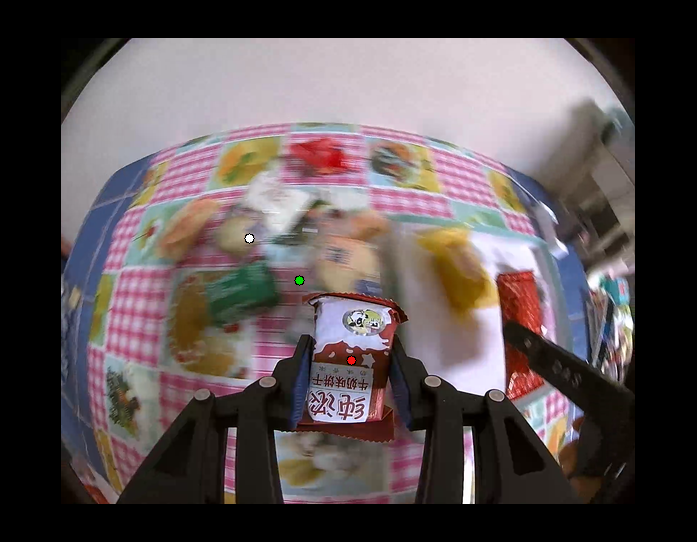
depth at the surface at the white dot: 21 centimetres
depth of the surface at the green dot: 22 centimetres
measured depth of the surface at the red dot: 10 centimetres
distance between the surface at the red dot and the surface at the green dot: 14 centimetres
